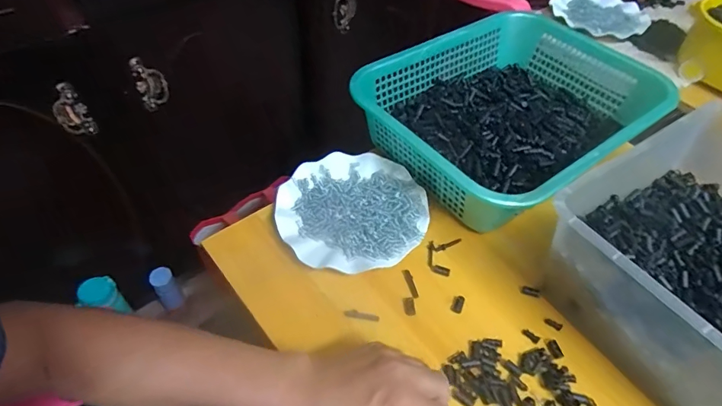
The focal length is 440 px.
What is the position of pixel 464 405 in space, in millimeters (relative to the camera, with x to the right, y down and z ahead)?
(97, 190, 410)

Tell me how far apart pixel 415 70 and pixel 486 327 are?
0.381 meters

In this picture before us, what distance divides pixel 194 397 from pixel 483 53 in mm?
646

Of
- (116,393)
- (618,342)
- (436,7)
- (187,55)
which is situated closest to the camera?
(116,393)

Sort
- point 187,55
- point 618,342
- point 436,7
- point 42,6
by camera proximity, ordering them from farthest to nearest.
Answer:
point 436,7 > point 187,55 > point 42,6 > point 618,342

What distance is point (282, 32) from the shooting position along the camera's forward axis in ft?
2.398

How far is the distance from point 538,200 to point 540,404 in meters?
0.198

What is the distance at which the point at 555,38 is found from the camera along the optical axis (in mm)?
714

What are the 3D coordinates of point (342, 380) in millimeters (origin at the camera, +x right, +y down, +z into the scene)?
(-15, 145, 357)

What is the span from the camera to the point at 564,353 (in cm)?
44.7

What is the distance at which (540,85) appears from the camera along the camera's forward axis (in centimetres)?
73.0

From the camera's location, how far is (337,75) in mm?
869

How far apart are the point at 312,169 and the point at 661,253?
1.356 feet

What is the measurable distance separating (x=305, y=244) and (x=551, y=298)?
284 millimetres

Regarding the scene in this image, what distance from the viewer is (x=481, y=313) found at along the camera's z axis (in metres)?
0.475

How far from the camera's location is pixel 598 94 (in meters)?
0.686

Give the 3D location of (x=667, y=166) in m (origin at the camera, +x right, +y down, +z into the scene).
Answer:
(0.370, -0.044, 0.532)

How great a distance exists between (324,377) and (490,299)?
21.7 centimetres

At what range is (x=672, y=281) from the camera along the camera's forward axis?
0.466 metres

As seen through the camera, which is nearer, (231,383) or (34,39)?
(231,383)

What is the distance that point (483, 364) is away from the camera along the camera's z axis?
1.431ft

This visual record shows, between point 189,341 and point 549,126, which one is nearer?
point 189,341

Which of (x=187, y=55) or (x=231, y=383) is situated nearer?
(x=231, y=383)
